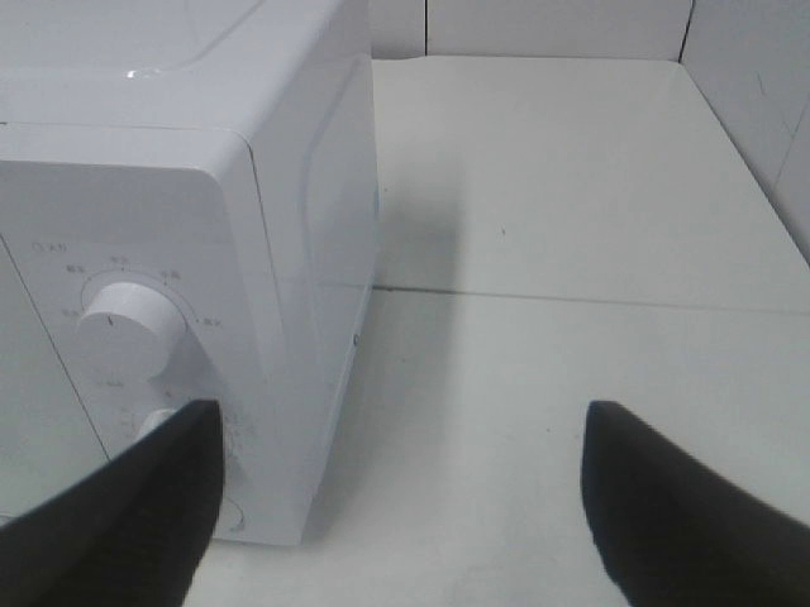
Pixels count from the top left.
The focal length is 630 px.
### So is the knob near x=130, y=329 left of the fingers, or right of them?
Left

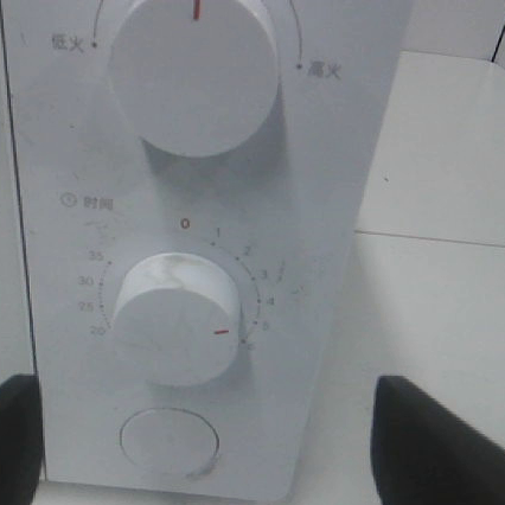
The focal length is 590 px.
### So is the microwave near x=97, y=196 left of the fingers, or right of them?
Left

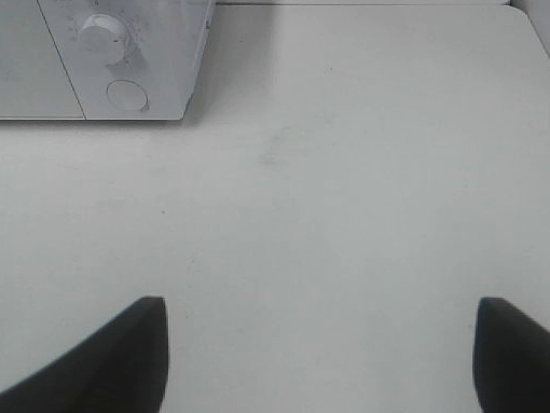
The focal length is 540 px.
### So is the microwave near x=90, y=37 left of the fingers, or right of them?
Left

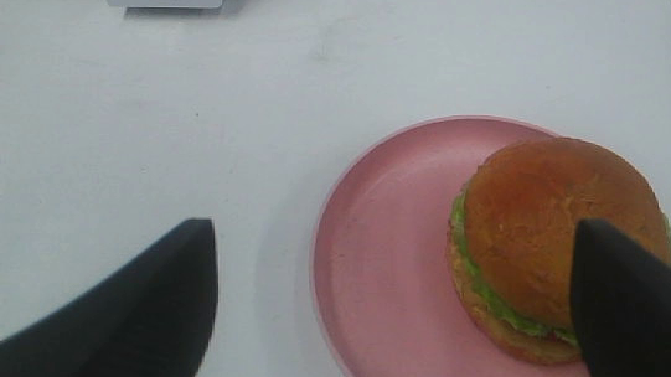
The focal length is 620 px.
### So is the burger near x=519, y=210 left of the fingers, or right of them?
Right

